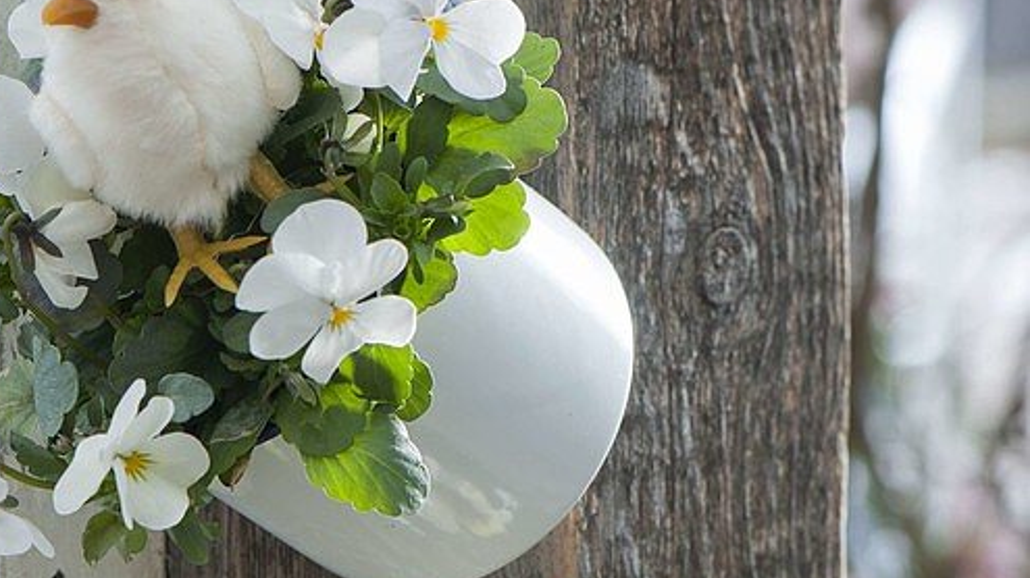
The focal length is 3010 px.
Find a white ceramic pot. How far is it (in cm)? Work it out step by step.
Pixel: (483, 421)
Edges: (342, 574), (616, 273)
Size in pixels = √((616 − 342)² + (574 − 273)²) = 407 px
Physical size ≈ 8.4 cm
Depth = focal length × physical size / size in pixels = 3010 × 8.4 / 407 = 62.1 cm
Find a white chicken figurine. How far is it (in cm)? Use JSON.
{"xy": [152, 73], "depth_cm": 56.5}
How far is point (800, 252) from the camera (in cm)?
72.4
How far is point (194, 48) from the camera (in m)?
0.566
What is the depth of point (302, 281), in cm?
55.5
